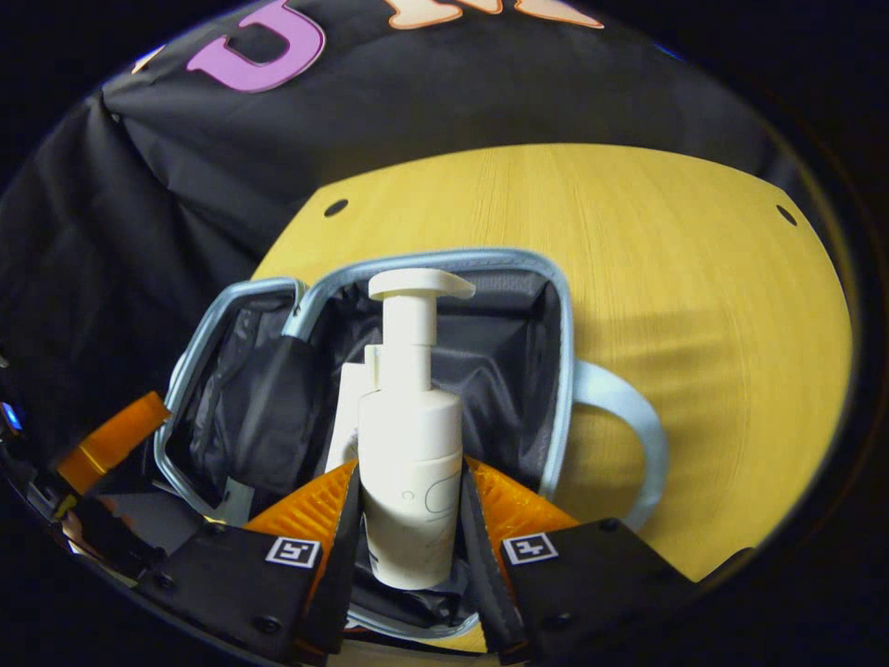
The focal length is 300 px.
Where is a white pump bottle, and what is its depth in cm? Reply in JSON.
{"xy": [410, 445], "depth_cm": 10.5}
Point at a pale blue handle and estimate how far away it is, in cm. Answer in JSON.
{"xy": [632, 418], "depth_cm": 17.0}
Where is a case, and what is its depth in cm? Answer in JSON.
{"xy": [557, 314], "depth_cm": 16.3}
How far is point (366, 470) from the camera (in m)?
0.112
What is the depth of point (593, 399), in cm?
19.0
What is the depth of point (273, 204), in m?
0.658
